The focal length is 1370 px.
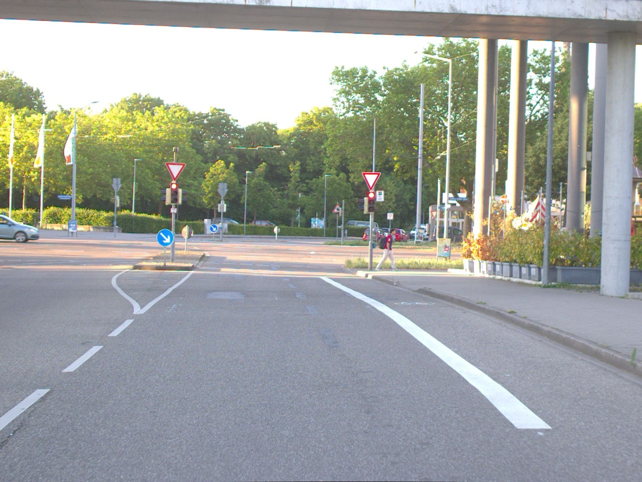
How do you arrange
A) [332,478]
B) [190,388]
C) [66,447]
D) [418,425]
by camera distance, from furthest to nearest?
[190,388] → [418,425] → [66,447] → [332,478]

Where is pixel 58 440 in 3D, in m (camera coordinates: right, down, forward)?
(-1.77, 1.34, 9.32)

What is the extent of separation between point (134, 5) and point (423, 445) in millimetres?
19852

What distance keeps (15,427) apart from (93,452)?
46.5 inches

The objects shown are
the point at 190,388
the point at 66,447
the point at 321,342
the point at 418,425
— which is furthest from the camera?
the point at 321,342

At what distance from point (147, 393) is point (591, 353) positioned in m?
6.01

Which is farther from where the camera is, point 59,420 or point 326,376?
point 326,376

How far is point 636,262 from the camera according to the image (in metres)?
28.8

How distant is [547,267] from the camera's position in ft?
119

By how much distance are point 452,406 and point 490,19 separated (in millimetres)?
17956

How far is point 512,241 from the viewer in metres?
41.2

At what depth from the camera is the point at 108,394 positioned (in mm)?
11769

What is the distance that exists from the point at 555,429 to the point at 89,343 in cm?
806

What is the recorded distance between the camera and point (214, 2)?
2689 centimetres

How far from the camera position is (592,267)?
3388 cm

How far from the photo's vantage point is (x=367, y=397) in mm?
11717

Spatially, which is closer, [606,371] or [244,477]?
[244,477]

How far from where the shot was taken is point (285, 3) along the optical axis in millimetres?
26859

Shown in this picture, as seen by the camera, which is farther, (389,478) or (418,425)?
(418,425)

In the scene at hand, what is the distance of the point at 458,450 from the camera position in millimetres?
8972

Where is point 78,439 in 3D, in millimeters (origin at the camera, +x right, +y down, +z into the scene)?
(-1651, 1344, 9402)

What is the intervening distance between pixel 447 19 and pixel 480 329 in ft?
34.8

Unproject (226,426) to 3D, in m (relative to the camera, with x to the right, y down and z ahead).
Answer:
(-0.68, 1.33, 9.98)
